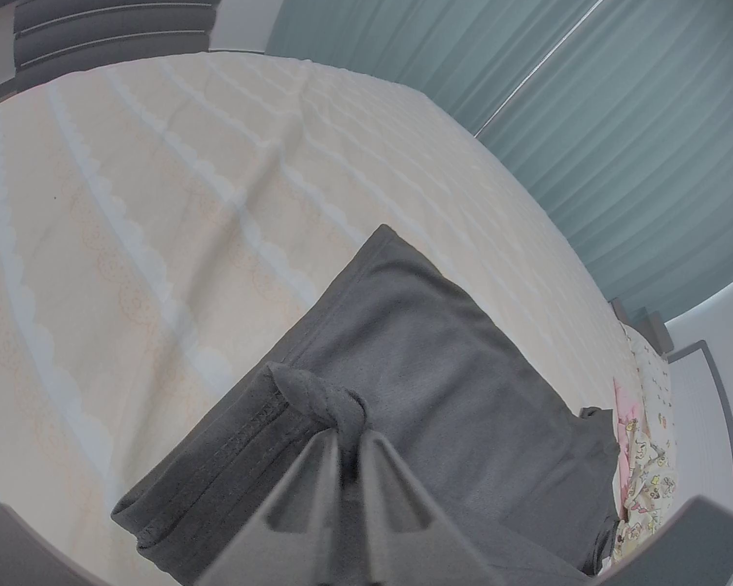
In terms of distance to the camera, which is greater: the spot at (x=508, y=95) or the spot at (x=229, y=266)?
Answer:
The spot at (x=508, y=95)
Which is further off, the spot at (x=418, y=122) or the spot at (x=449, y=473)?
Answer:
The spot at (x=418, y=122)
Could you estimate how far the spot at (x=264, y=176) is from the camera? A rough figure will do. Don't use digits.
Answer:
Nineteen centimetres
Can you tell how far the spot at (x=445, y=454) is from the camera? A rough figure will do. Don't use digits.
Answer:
Fifteen centimetres
